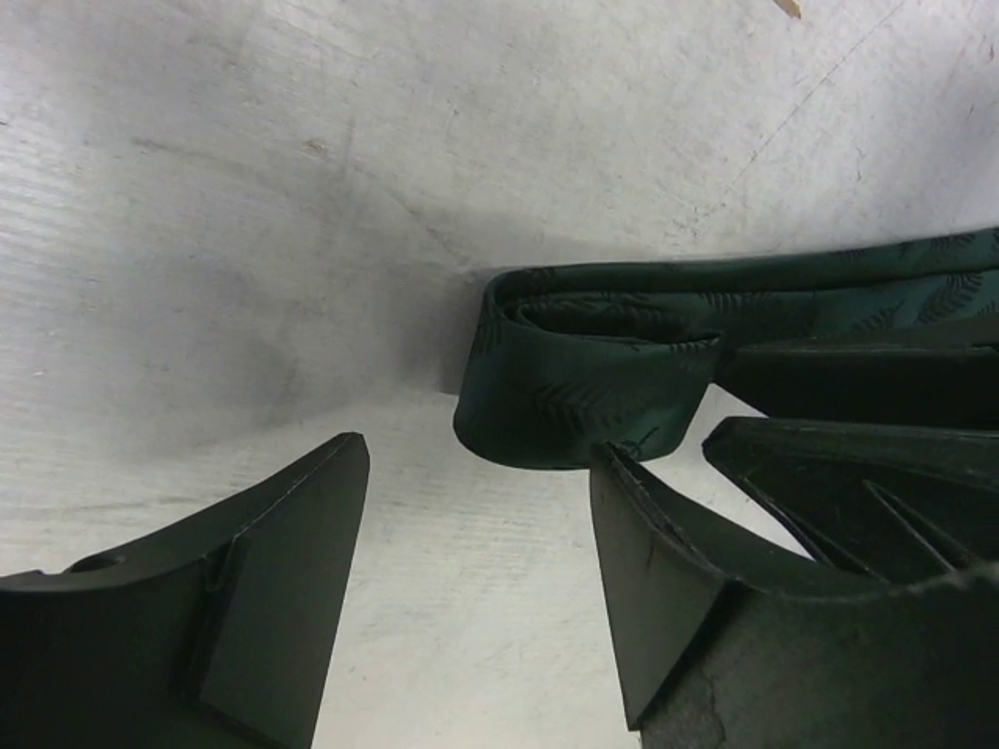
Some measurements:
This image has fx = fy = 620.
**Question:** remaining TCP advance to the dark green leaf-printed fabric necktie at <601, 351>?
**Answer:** Around 1.6 centimetres forward.

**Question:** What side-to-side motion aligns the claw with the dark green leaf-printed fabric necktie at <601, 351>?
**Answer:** Something like 2.9 centimetres to the right.

